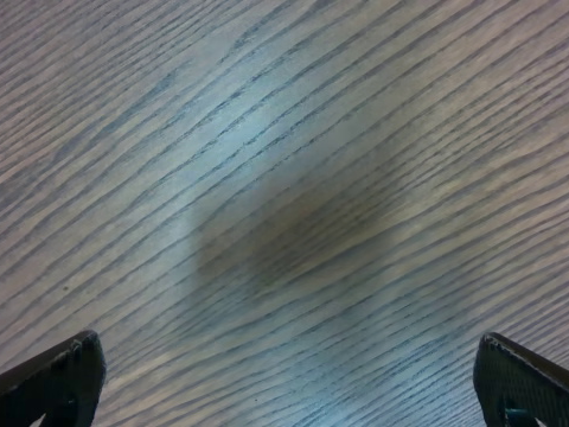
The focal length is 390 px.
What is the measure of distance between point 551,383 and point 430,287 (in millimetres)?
137

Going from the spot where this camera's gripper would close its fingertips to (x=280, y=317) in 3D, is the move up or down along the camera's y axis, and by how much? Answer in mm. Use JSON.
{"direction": "down", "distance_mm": 20}

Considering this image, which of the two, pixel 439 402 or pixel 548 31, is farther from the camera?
pixel 439 402

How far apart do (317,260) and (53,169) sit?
143 millimetres

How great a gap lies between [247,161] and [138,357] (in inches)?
4.74

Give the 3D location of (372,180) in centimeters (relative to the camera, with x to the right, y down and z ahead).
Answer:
(4.5, -1.7, 19.6)

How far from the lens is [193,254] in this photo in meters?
0.20

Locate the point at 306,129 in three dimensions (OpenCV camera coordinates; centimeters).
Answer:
(1.1, -4.2, 19.3)

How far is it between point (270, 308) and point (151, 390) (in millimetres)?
80

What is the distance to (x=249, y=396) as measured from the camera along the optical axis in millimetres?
209

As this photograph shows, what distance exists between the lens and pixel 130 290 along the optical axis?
20.3 cm

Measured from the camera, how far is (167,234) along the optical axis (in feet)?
0.65

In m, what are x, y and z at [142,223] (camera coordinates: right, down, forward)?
(-0.073, 0.005, 0.199)

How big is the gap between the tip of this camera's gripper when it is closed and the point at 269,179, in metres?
0.11

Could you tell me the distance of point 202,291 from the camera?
20.3 centimetres

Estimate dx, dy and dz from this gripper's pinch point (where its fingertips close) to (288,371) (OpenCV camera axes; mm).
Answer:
(2, 51, 113)

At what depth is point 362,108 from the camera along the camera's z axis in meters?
0.19

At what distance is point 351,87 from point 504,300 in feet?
0.45

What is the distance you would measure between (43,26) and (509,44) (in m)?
0.23

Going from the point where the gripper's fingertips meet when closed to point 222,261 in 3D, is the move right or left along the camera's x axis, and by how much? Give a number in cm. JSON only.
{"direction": "left", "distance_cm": 3.3}

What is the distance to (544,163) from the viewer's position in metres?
0.19

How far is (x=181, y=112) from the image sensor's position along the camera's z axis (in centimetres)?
19.3

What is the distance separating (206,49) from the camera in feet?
0.62
